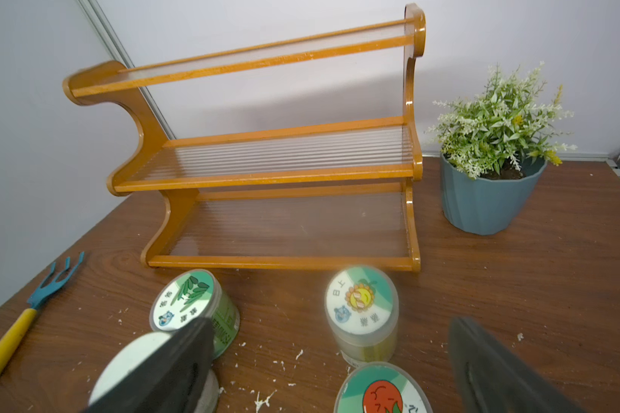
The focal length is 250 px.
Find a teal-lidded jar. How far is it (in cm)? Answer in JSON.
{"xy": [193, 296], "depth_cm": 32.9}
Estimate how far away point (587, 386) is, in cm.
27.0
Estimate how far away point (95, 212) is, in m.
0.69
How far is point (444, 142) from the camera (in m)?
0.40
